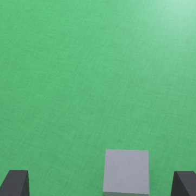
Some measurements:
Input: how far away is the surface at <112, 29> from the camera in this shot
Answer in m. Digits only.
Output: 0.347
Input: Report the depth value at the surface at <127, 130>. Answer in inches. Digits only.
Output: 11.1
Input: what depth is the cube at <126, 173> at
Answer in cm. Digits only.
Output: 22.7
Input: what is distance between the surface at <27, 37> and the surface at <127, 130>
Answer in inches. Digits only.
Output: 6.7
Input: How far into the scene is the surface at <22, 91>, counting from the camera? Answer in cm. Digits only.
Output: 32.3
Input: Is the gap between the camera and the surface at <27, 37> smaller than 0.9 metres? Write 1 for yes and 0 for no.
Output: 1
